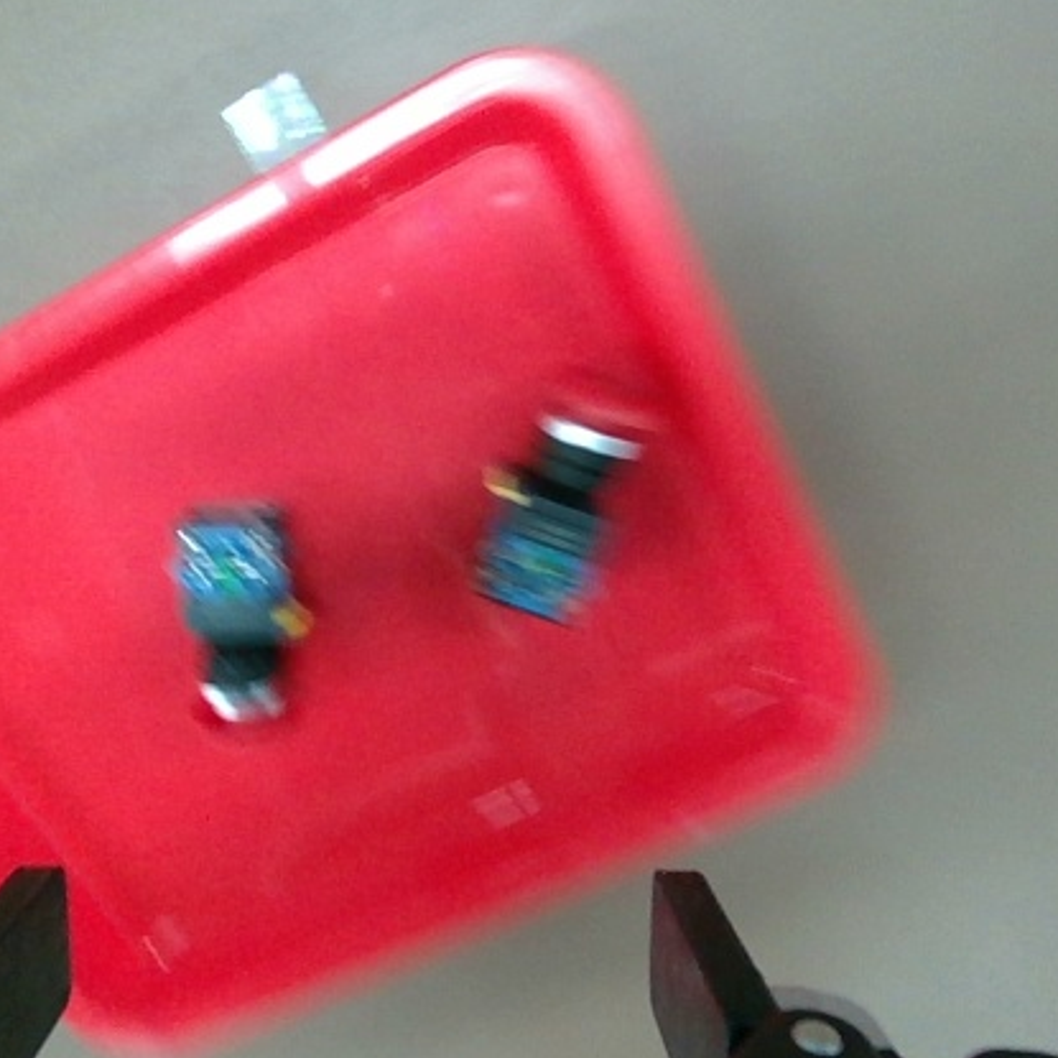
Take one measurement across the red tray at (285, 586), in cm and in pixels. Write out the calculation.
Actual size ≈ 26.2 cm
Endpoints: (128, 259), (453, 934)
Apparent size = √((453 − 128)² + (934 − 259)²) = 749 px
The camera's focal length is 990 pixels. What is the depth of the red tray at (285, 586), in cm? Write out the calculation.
Distance from the camera = focal length × actual size / apparent size = 990 × 26.2 / 749 = 34.6 cm
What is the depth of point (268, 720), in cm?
37.5
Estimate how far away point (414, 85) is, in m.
0.305
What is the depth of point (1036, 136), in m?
0.307
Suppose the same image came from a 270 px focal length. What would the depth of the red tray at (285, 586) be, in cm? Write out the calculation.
Distance from the camera = focal length × actual size / apparent size = 270 × 26.2 / 749 = 9.4 cm
